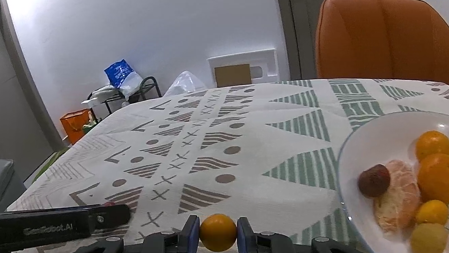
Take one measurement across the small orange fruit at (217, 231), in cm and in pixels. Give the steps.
Actual size ≈ 2.0 cm
Endpoints: (217, 213), (217, 252)
Apparent size = 252 - 213 = 39 px
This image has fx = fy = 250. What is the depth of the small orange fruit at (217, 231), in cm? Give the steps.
Distance = focal length × actual size / apparent size = 250 × 2.0 / 39 = 12.8 cm
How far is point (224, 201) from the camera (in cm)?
21.6
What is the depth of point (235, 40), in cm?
149.2
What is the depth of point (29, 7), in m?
1.599
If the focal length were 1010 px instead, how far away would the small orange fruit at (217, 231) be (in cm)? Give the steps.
Distance = focal length × actual size / apparent size = 1010 × 2.0 / 39 = 51.8 cm
